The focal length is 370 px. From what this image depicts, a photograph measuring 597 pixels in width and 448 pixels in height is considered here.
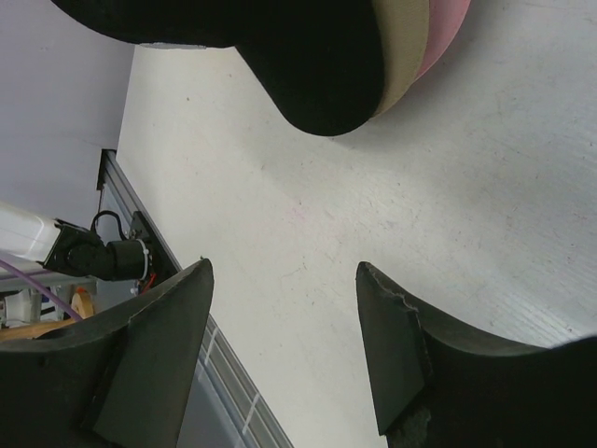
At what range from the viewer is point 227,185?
16.82 inches

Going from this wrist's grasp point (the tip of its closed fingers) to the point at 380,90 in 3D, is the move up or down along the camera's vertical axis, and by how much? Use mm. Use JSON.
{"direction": "up", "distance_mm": 91}

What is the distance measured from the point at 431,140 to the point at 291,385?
0.25 metres

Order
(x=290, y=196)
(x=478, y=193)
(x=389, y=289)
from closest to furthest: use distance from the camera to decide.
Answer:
(x=389, y=289)
(x=478, y=193)
(x=290, y=196)

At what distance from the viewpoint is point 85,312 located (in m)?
0.88

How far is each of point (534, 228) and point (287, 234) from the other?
20.6 cm

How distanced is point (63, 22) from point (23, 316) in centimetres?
120.1

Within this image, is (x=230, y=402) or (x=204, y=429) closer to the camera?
(x=230, y=402)

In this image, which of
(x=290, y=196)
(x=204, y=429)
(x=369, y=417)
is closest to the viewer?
(x=369, y=417)

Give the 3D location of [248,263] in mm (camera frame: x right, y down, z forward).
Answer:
(-55, 37, 397)

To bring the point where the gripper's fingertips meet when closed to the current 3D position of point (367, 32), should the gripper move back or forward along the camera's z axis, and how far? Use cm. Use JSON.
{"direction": "forward", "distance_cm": 1.9}

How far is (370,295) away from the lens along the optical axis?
4.81 inches

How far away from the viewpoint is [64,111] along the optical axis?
683 mm

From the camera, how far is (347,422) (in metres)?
0.30

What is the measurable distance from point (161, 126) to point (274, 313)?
14.51 inches

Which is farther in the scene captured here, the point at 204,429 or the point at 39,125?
the point at 39,125

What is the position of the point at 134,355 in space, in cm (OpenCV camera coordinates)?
(-3.6, 2.8, 8.0)

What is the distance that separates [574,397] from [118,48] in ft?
2.67

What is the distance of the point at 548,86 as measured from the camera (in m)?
0.19

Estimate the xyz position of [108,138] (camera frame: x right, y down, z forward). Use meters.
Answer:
(-0.398, -0.191, 0.759)

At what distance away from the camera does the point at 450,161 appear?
23.1cm

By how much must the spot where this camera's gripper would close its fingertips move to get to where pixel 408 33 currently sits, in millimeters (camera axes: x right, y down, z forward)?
(57, -107, 18)

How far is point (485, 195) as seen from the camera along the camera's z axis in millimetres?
215

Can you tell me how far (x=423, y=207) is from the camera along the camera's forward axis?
24.5 cm

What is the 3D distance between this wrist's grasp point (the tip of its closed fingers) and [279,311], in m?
0.22

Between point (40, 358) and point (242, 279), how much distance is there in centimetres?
35.7

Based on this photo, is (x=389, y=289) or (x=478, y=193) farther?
(x=478, y=193)
